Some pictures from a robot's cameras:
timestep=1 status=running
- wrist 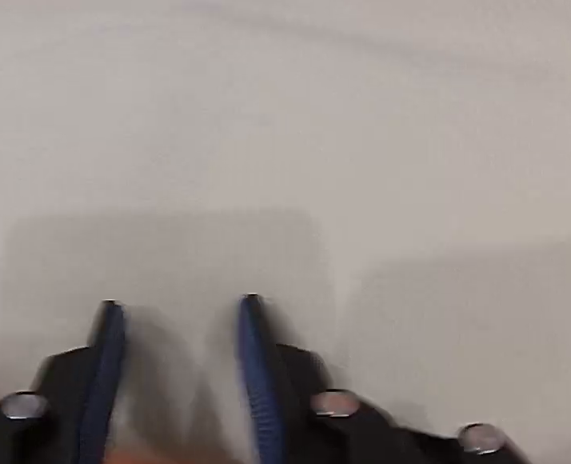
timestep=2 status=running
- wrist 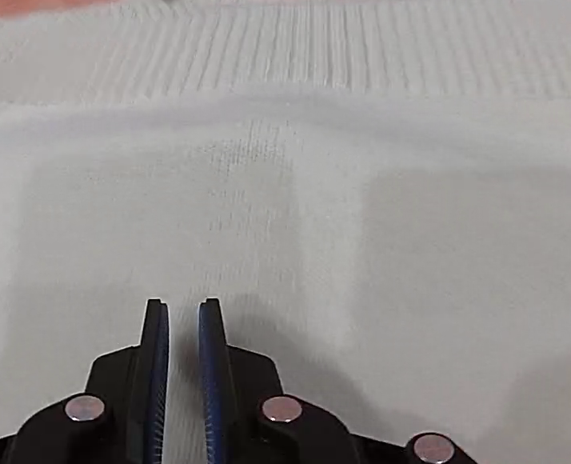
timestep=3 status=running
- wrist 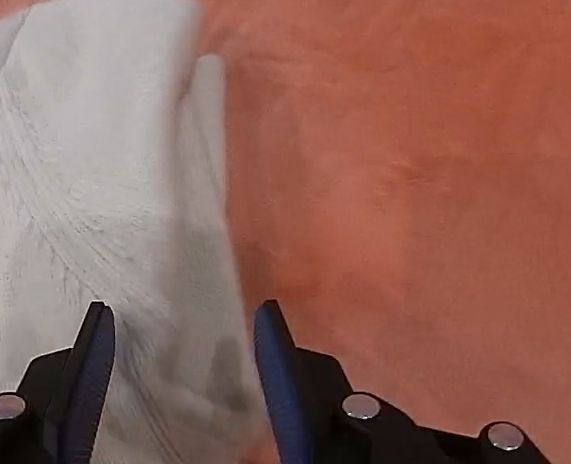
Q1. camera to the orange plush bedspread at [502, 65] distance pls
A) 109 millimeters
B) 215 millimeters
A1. B) 215 millimeters

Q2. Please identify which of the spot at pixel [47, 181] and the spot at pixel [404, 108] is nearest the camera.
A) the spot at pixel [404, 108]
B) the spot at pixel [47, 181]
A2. B) the spot at pixel [47, 181]

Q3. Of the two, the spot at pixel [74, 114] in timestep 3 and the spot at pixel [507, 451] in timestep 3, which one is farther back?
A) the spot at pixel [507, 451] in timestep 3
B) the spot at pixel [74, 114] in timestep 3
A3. B) the spot at pixel [74, 114] in timestep 3

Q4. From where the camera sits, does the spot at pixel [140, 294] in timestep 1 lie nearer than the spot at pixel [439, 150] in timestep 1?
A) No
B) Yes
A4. B) Yes

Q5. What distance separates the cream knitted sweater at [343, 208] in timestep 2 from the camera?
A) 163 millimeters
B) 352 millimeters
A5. A) 163 millimeters

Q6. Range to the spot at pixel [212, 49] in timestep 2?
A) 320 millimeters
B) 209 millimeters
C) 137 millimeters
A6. B) 209 millimeters

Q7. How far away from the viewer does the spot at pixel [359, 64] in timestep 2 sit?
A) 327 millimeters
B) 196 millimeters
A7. B) 196 millimeters

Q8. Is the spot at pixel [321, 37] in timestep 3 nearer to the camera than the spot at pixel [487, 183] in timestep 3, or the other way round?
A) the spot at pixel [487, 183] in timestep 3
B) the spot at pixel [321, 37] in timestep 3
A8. A) the spot at pixel [487, 183] in timestep 3

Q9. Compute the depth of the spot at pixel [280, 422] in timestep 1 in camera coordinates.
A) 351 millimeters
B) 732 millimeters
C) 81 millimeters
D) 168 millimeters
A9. C) 81 millimeters

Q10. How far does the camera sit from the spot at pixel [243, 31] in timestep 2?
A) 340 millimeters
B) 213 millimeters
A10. B) 213 millimeters

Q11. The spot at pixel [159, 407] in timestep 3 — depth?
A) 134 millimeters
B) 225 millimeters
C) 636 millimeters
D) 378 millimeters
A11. A) 134 millimeters

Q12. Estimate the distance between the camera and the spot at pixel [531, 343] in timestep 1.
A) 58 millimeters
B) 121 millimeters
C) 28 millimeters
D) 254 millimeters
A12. B) 121 millimeters

